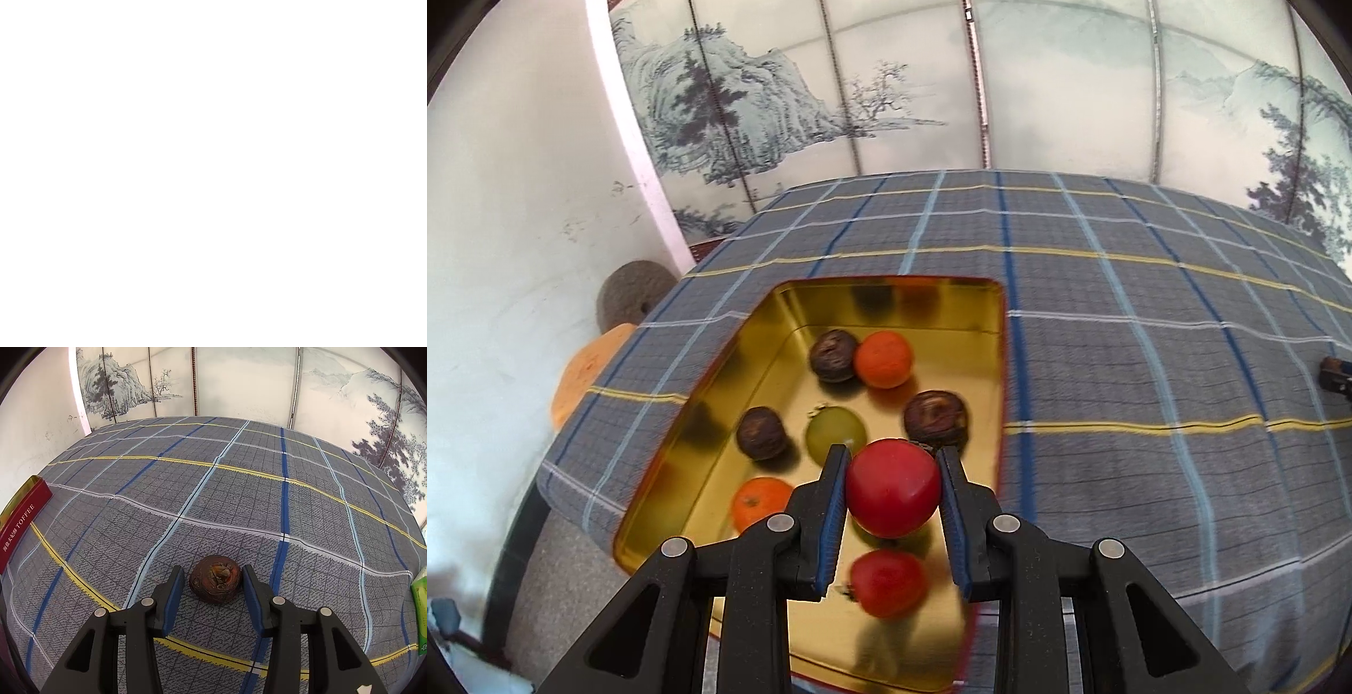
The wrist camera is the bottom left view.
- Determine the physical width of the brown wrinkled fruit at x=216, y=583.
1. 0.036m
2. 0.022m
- 1
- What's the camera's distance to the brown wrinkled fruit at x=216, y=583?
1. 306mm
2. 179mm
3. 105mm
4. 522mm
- 3
